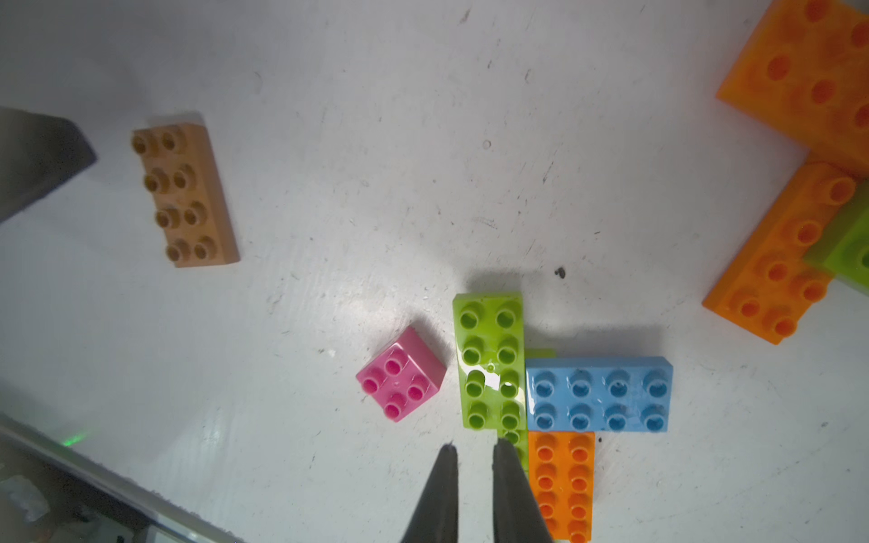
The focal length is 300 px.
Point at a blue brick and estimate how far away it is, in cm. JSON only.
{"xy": [598, 395], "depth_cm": 14.1}
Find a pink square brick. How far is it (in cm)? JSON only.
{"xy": [401, 374], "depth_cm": 14.9}
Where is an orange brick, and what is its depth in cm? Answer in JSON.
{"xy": [561, 480], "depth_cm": 15.9}
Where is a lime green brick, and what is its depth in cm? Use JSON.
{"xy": [489, 362], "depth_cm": 14.4}
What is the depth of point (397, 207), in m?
0.14
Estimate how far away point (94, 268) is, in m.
0.18
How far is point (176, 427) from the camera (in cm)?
20.1
